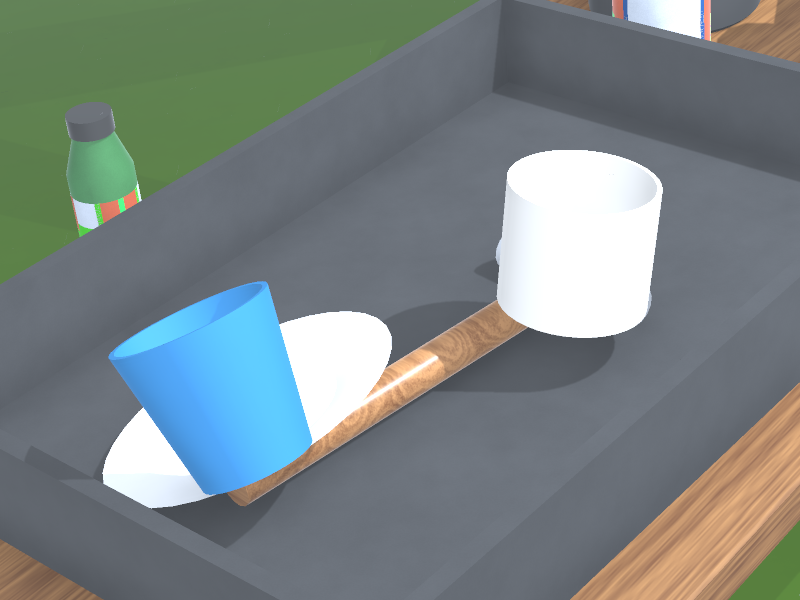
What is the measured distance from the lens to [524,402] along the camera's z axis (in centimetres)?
110.5

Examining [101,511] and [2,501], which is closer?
[101,511]

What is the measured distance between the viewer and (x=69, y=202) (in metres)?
2.683

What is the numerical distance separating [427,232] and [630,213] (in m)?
0.248

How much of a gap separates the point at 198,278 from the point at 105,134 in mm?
125

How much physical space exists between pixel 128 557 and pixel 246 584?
95 mm

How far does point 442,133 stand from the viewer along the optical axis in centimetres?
139.8

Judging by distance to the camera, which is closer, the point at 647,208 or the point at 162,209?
the point at 647,208

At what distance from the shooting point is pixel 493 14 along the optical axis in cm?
141.8

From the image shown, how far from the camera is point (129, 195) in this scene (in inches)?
47.52

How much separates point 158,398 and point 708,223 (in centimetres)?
46.2

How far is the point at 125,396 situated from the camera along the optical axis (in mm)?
1150

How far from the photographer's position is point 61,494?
3.188 feet

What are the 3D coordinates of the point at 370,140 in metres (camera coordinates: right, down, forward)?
(-0.021, -0.115, 1.350)

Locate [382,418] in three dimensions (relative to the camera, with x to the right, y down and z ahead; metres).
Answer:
(-0.010, 0.069, 1.094)

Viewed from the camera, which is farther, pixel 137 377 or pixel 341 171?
pixel 341 171

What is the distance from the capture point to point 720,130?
1.339m
